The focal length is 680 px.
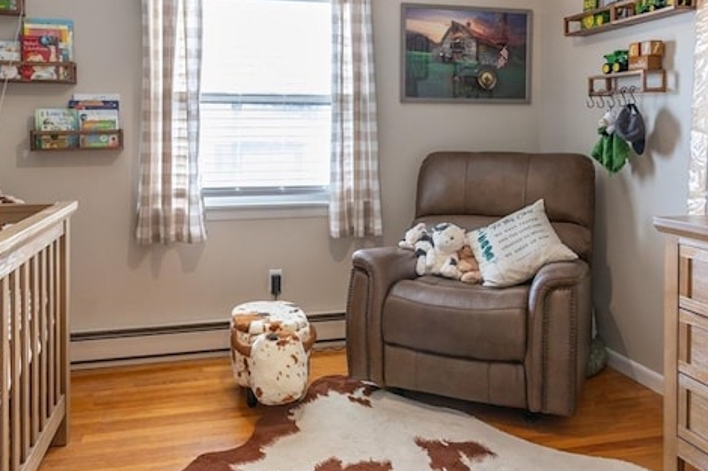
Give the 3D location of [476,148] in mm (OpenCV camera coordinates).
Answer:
(677, -482, 3752)

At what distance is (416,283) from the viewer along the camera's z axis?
9.20ft

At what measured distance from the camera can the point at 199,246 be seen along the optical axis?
3453 mm

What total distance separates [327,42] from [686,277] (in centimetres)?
218

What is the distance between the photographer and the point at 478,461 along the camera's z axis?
228 cm

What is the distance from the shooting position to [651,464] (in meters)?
2.26

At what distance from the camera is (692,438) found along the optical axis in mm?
2027

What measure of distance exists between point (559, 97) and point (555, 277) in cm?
151

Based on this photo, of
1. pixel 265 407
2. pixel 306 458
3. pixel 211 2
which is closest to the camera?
pixel 306 458

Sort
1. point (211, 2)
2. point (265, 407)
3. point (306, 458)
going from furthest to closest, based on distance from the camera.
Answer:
point (211, 2) > point (265, 407) > point (306, 458)

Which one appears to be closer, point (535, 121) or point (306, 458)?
point (306, 458)

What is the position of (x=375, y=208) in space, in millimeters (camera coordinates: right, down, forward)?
(114, -141, 3553)

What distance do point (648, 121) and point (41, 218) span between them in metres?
2.41

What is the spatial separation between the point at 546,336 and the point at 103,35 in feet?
7.91

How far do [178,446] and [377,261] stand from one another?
103 centimetres

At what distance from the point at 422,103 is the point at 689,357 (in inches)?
81.0

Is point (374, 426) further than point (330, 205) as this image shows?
No

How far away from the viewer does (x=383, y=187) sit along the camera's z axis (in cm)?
366

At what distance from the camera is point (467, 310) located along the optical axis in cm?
257

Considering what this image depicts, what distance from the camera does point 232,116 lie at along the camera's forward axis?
345 centimetres

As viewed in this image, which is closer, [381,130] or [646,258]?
[646,258]

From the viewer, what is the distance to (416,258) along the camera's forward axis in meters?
3.03

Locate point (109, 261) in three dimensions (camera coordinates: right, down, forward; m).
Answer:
(-1.19, 0.12, 3.35)
